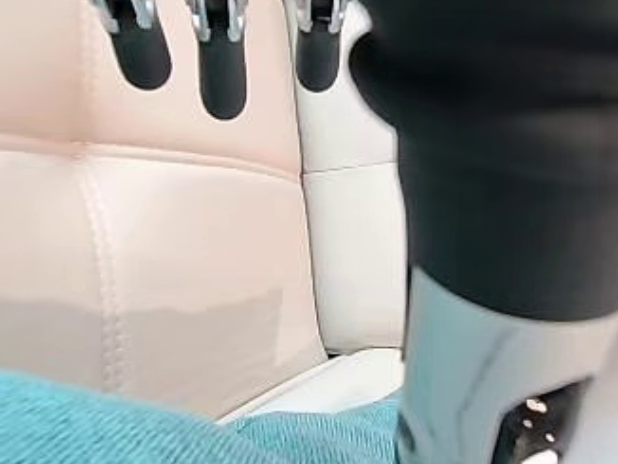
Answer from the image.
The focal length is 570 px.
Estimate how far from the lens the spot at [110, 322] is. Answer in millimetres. Depth: 299 mm.
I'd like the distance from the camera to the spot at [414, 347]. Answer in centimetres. It's 7.5 cm away.
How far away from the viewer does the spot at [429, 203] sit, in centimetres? Somewhere near 6.2 cm.
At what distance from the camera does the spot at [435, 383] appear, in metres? About 0.074 m from the camera.
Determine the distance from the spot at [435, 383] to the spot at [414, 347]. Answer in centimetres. That's roughly 0.5 cm.
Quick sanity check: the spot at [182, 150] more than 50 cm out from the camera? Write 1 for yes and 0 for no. 0
